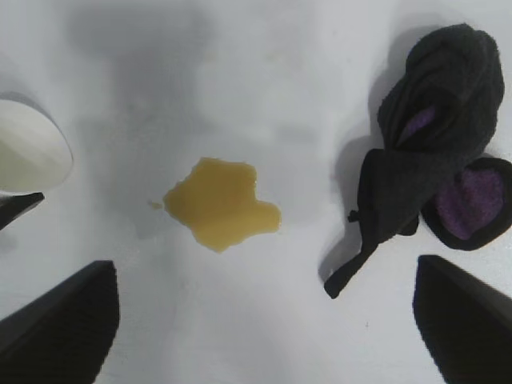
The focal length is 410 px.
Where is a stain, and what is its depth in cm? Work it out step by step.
Pixel: (214, 202)
Endpoints: (192, 171), (255, 235)
Span in the image = sqrt((255 - 192)**2 + (235 - 171)**2) = 90 px
Real span ~ 5.9 cm
Distance from the camera = focal length * real span / span in the image = 410 * 5.9 / 90 = 26.9 cm
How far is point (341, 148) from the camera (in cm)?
24.3
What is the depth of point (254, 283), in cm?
26.8
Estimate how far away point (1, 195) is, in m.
0.312
